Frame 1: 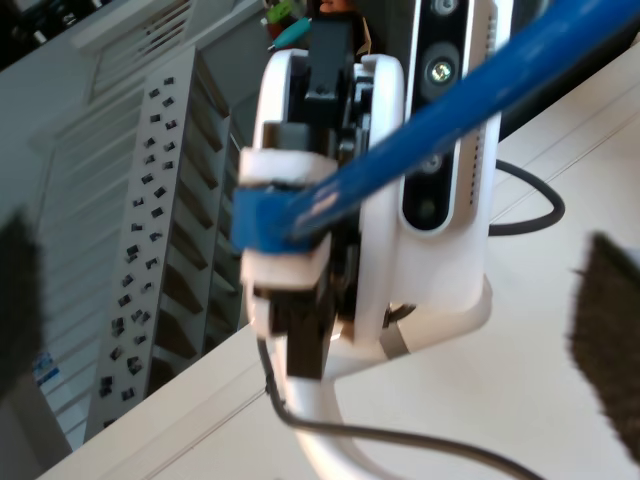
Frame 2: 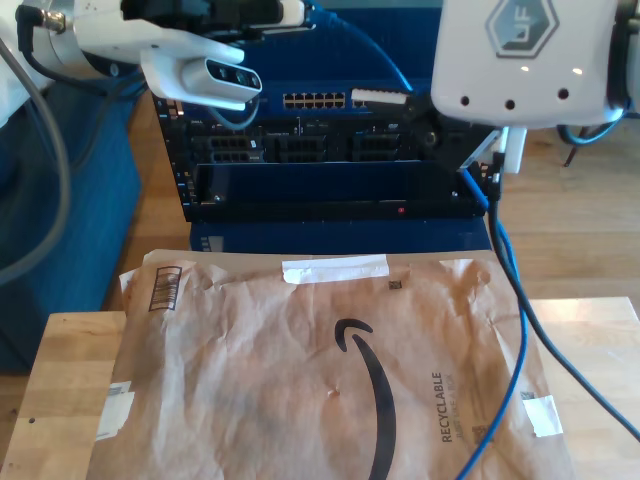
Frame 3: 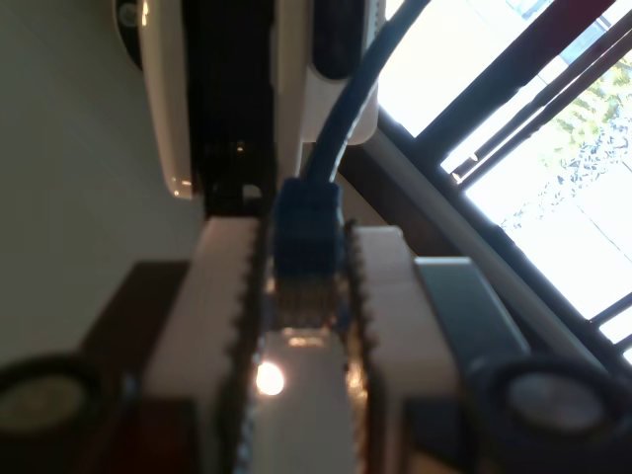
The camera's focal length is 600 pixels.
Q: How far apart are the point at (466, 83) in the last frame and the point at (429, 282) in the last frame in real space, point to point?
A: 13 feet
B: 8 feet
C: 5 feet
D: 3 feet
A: B
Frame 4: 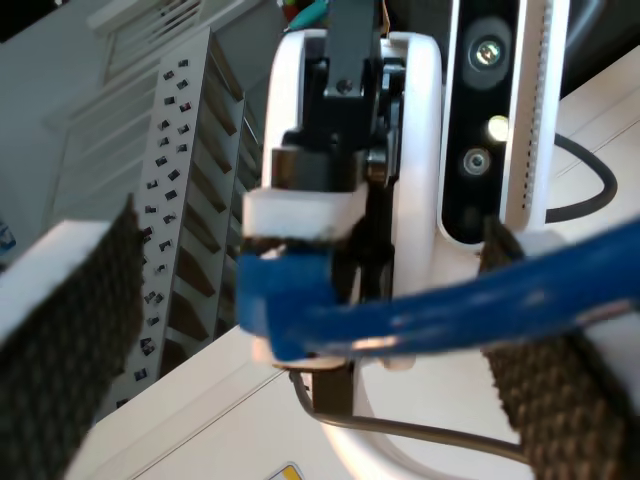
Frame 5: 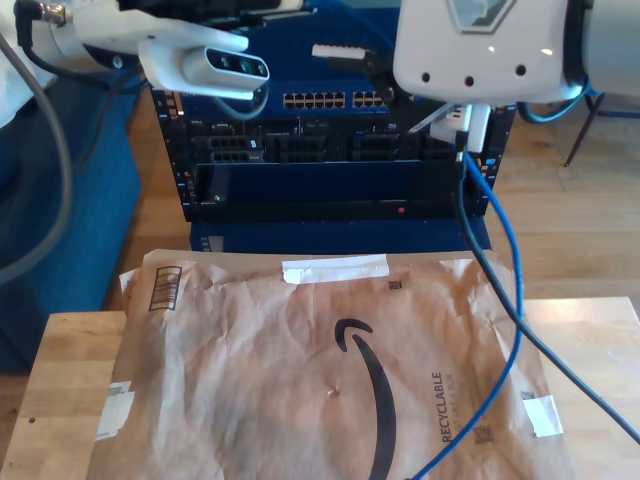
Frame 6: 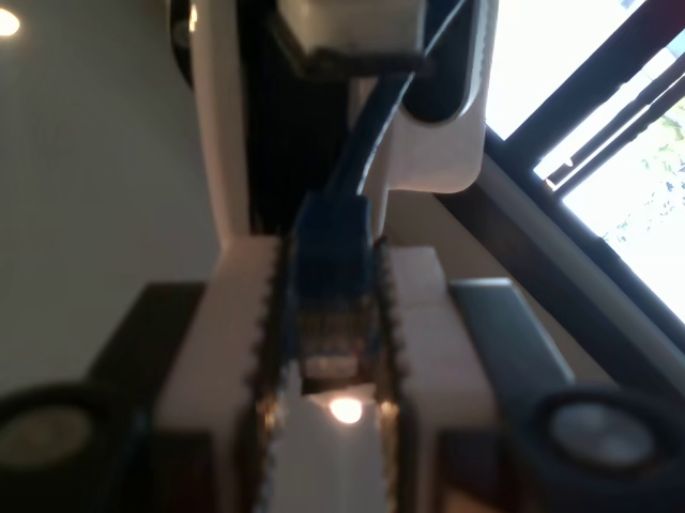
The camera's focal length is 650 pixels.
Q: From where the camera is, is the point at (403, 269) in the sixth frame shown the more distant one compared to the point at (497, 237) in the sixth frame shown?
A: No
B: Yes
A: A
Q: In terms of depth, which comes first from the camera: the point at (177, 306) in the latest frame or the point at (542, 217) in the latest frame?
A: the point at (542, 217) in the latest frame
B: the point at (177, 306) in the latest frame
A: B
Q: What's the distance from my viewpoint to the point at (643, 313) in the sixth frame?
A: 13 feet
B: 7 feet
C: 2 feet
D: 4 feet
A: B
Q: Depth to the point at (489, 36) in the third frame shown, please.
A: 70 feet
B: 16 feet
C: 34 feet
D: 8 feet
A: D
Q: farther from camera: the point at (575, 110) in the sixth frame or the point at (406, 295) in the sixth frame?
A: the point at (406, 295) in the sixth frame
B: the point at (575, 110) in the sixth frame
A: B
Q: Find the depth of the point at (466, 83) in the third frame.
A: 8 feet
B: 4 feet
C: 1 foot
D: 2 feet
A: A
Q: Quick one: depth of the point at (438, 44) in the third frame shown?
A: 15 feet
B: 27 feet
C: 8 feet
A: C
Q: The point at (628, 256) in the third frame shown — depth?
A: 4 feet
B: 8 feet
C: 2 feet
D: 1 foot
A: B
